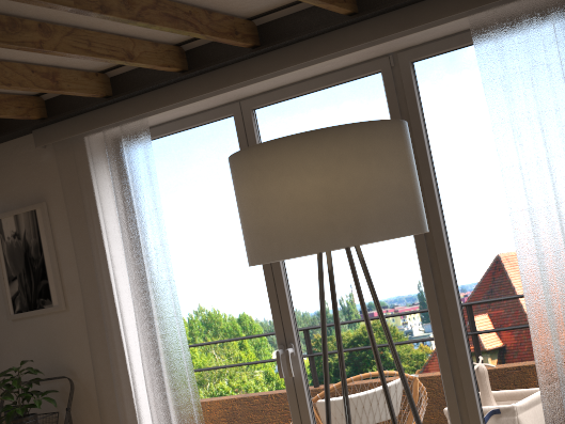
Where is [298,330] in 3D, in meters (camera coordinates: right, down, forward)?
(0.08, 0.57, 4.50)

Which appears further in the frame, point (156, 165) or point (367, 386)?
point (156, 165)

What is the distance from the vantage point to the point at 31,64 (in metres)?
4.14

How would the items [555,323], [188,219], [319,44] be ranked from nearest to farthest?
[555,323]
[319,44]
[188,219]

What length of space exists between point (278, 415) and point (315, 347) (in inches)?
16.1

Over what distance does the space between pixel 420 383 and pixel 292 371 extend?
2.02 feet

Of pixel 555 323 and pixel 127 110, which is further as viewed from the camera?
pixel 127 110

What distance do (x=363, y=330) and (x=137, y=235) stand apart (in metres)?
1.20

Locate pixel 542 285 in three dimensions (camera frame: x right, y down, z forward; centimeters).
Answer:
(101, 29, 368)

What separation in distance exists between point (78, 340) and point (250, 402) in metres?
0.97

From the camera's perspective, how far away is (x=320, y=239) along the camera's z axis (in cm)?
216

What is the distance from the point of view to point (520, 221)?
3700mm

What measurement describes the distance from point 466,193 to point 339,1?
0.99 metres

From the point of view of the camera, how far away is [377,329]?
4300 millimetres

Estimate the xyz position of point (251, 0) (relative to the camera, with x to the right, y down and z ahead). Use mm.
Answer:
(-125, -850, 3841)

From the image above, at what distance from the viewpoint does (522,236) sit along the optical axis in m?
3.69

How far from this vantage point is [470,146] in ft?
13.3

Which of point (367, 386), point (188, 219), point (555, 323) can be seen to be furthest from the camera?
point (188, 219)

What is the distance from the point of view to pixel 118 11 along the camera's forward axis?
3.30m

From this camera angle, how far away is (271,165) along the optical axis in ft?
7.23

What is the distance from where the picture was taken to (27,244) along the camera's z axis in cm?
500

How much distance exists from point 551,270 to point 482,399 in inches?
30.4

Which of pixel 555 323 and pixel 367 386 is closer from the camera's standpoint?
pixel 555 323
